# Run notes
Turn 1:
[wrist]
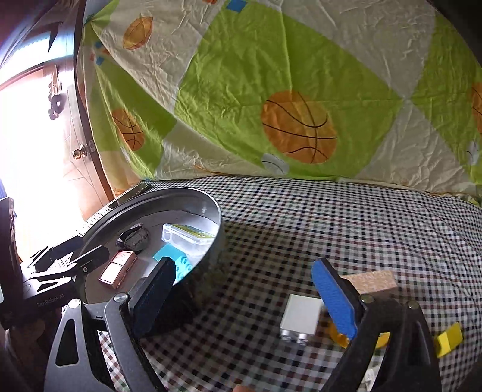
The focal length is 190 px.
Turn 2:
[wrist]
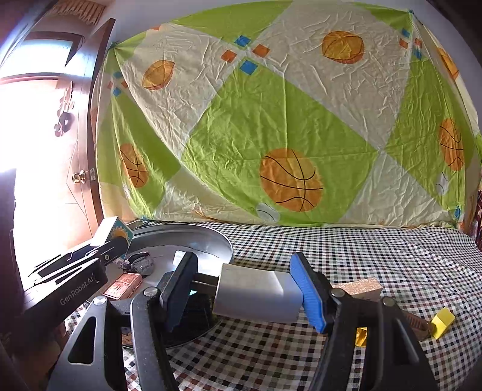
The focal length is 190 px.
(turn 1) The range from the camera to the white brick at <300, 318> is 5.4 inches.
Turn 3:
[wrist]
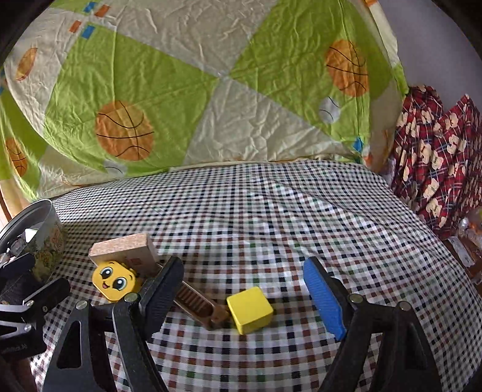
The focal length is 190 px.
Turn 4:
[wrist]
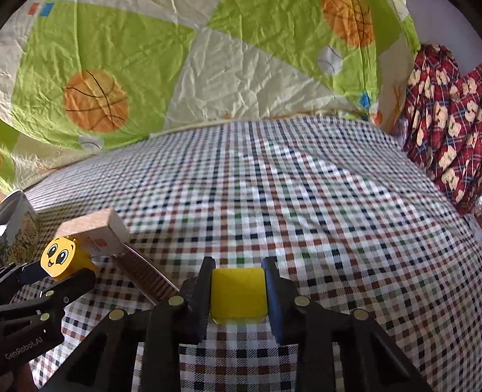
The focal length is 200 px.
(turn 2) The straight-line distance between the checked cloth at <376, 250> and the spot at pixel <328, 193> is 7.2 inches.
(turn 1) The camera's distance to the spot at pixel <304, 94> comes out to 11.5 inches.
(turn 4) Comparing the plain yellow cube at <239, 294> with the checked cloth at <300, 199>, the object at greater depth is the checked cloth.
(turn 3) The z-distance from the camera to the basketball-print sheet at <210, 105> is 14.2 inches.
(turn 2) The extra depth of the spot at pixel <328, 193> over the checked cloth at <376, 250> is 4.1 inches.
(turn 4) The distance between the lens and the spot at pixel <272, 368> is 3.4 inches.
